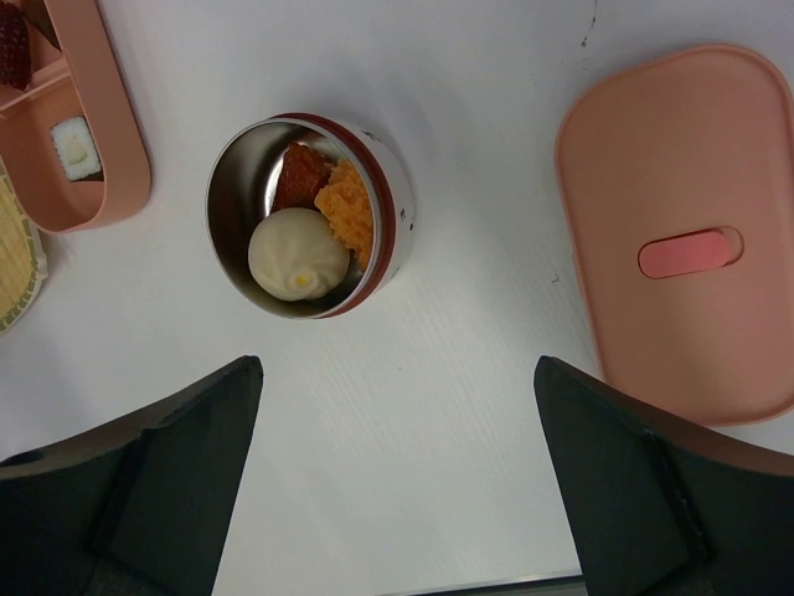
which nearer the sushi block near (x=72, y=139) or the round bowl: The round bowl
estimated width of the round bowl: 4.7 inches
